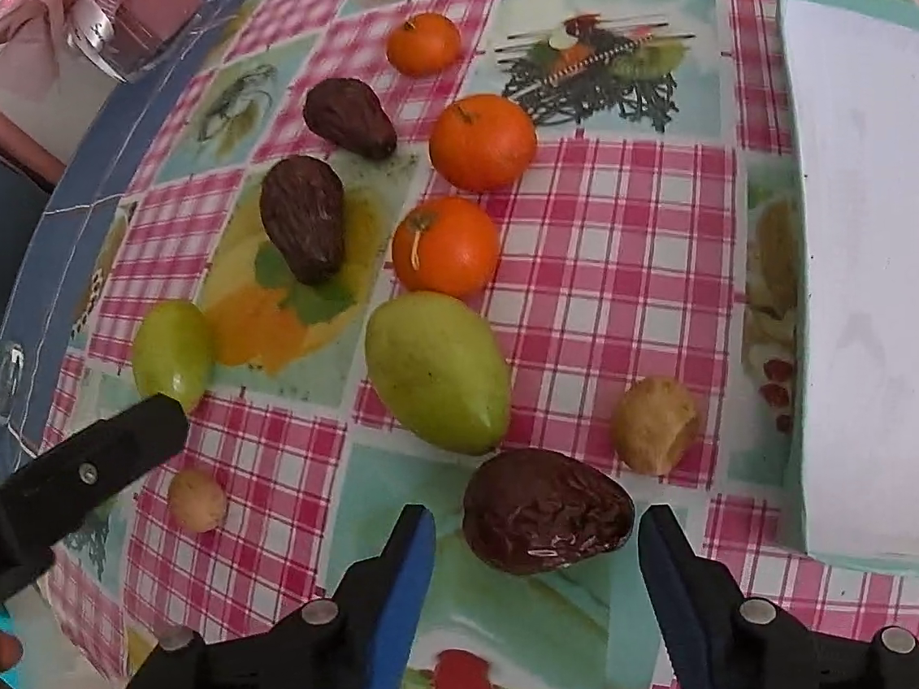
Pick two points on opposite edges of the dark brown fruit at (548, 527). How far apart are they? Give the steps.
Physical size ≈ 3.1 cm
Endpoints: (548, 451), (548, 570)
Apparent size = 570 - 451 = 119 px
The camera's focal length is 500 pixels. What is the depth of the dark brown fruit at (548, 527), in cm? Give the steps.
Distance = focal length * physical size / apparent size = 500 * 3.1 / 119 = 13.0 cm
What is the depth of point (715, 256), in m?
0.156
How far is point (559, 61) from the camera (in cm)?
19.4
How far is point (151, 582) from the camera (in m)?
0.174
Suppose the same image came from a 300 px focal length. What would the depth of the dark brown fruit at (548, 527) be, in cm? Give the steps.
Distance = focal length * physical size / apparent size = 300 * 3.1 / 119 = 7.8 cm
